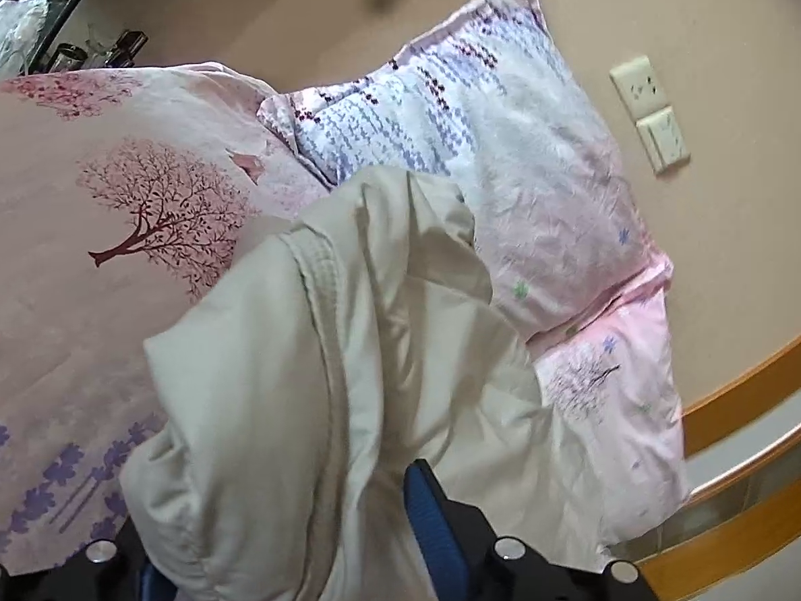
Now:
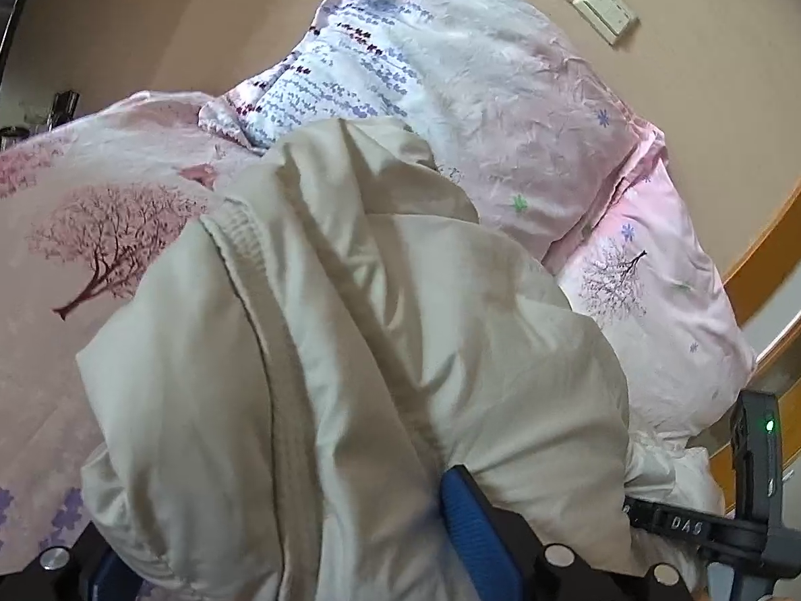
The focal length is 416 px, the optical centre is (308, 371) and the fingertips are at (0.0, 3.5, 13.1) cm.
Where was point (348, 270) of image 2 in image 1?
[387, 326]
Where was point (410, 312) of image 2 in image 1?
[416, 377]
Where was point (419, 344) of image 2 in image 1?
[415, 407]
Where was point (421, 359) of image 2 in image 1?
[413, 421]
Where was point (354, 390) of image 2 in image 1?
[380, 440]
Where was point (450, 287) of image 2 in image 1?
[452, 362]
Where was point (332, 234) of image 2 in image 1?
[382, 287]
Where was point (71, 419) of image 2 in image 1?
[82, 372]
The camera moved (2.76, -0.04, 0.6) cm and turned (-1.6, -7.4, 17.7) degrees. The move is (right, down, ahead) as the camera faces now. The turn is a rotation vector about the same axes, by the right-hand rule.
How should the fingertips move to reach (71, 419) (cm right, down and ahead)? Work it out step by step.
Same point in image 1: (82, 372)
Lens distortion: too large to triangulate
Depth ≈ 12.7 cm
Right of the camera ≈ -8.2 cm
Down from the camera ≈ 1.7 cm
From the fingertips = (right, down, depth) - fingertips = (-8.2, 1.7, 12.7) - (0.0, 3.5, 13.1) = (-8.2, -1.8, -0.4) cm
Would the fingertips close on that exact spot? no
